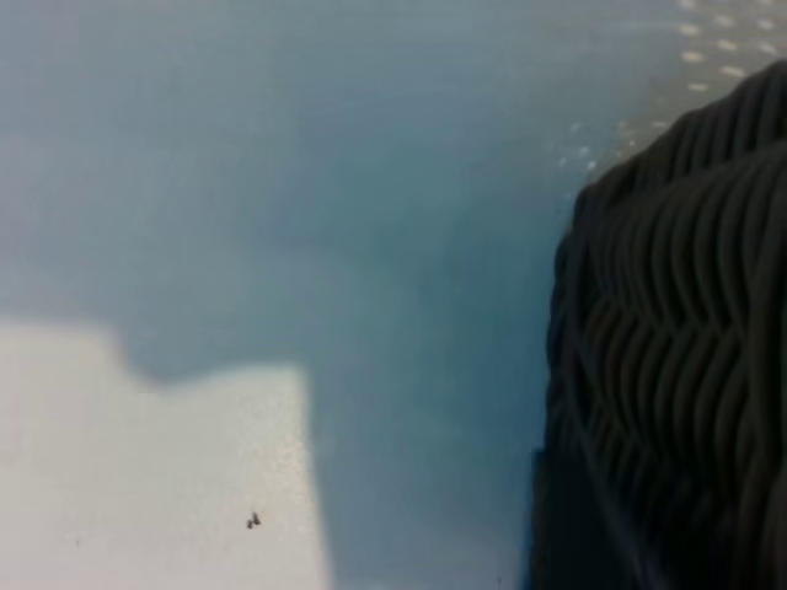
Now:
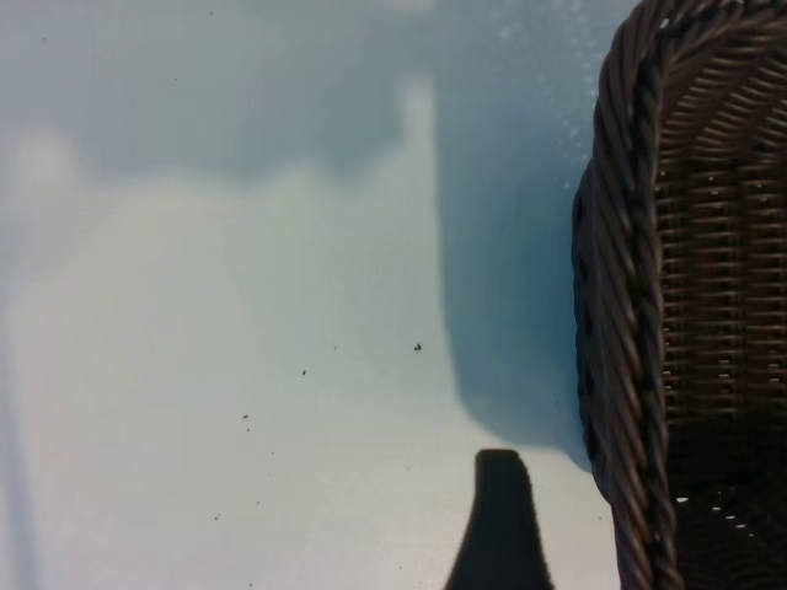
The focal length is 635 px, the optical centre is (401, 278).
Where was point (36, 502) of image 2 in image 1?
out of view
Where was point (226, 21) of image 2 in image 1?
out of view
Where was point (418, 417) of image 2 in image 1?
out of view
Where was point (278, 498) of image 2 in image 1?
out of view
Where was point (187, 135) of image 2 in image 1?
out of view
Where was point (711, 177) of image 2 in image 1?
out of view
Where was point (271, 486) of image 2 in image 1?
out of view
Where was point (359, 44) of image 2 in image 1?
out of view
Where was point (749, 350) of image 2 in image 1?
out of view
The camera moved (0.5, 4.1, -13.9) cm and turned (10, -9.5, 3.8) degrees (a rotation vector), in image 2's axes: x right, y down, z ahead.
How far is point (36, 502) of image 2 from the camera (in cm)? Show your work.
Match in image 1: out of view, so can't triangulate
Depth by eye ≈ 22.1 cm
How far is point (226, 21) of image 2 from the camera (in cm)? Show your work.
Match in image 1: out of view, so can't triangulate
Depth by eye ≈ 23.0 cm
